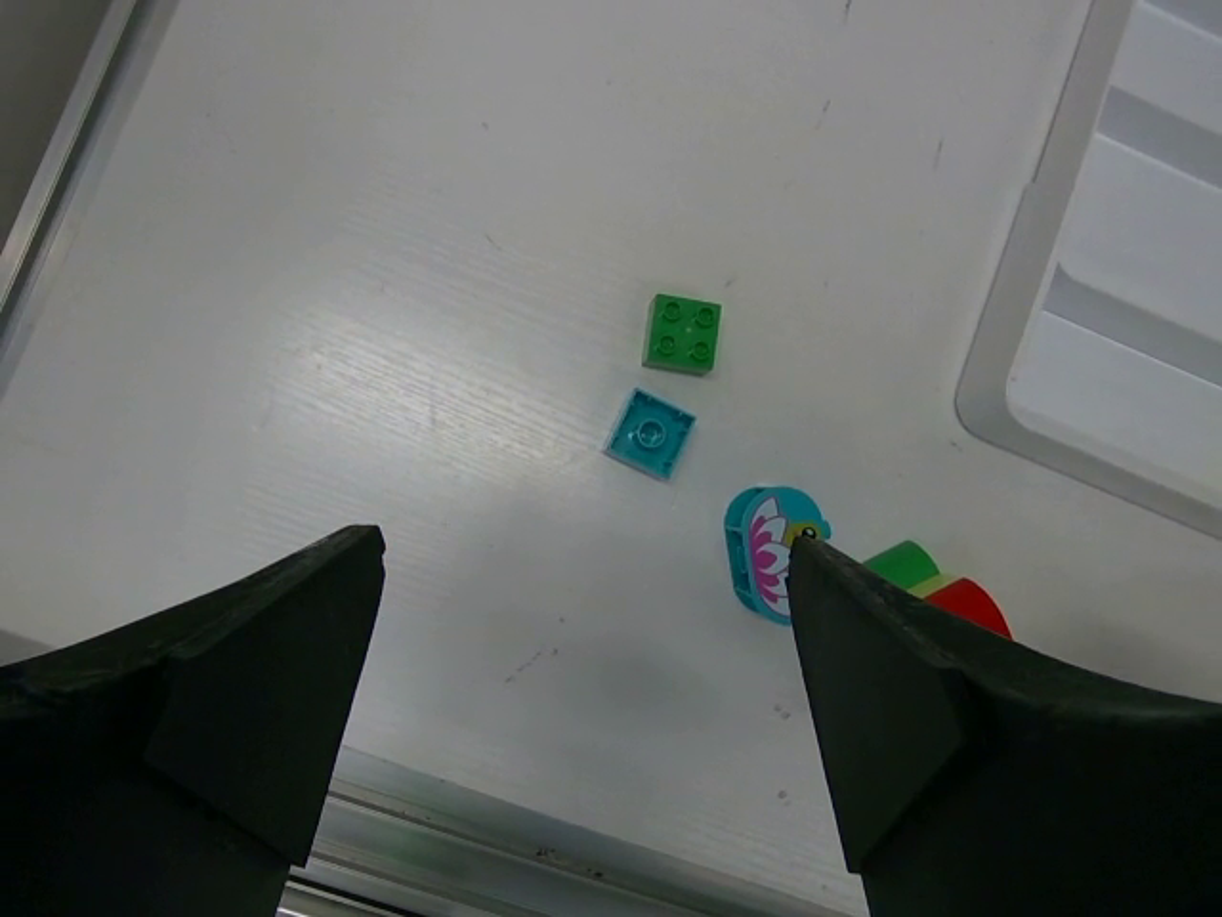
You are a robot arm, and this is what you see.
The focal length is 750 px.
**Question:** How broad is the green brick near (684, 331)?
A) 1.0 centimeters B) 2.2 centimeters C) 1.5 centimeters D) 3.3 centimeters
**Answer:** D

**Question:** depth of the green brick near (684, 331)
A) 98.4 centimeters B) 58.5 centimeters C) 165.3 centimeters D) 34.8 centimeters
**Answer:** D

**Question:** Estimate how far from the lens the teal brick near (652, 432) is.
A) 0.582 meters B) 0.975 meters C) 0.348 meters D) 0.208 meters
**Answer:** C

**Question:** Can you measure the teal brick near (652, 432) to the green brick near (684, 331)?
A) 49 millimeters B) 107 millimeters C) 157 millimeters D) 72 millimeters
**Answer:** A

